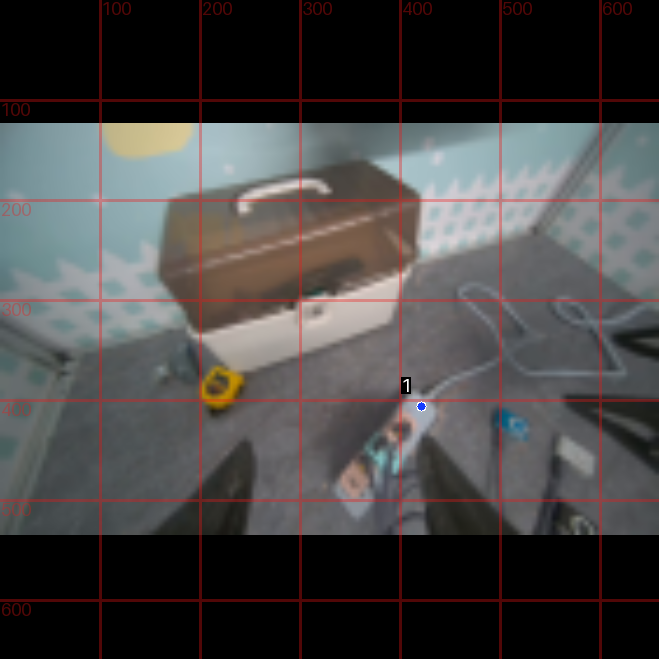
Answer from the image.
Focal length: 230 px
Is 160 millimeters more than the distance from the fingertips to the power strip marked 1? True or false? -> false
